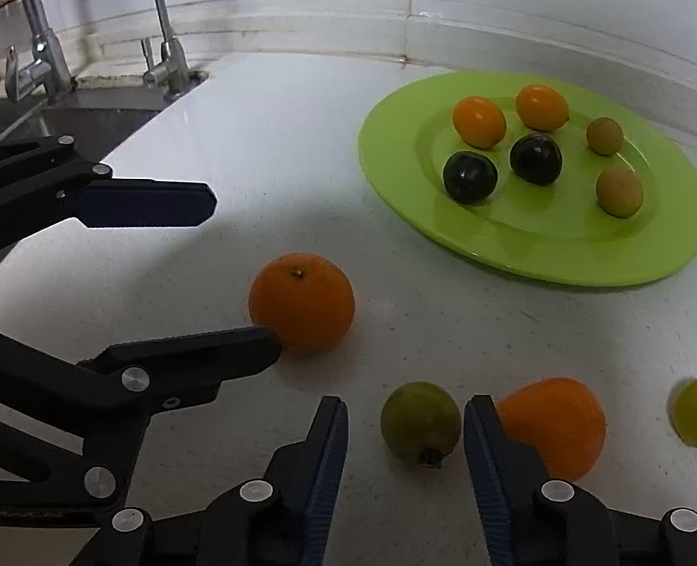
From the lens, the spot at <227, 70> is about 402 millimeters away.
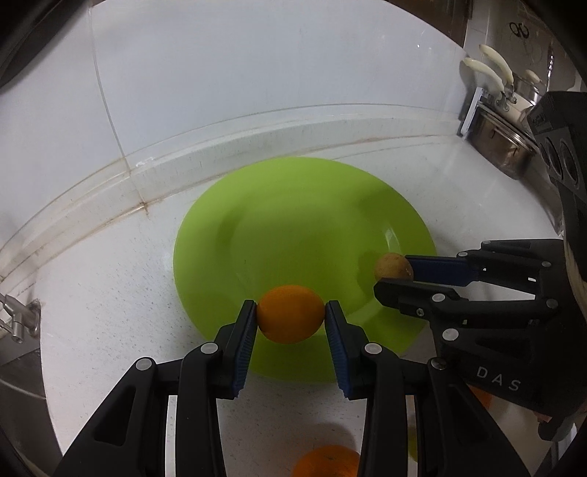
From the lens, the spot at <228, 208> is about 198 millimeters away.
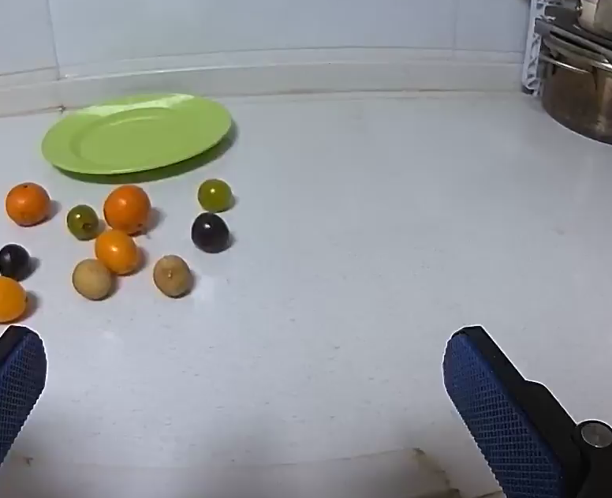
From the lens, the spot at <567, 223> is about 410 millimeters away.
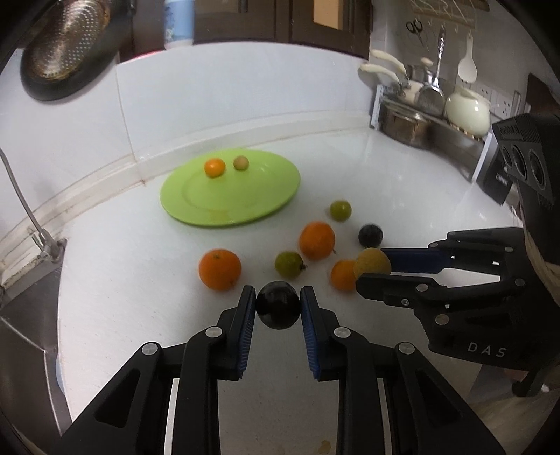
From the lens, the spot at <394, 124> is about 535 millimeters away.
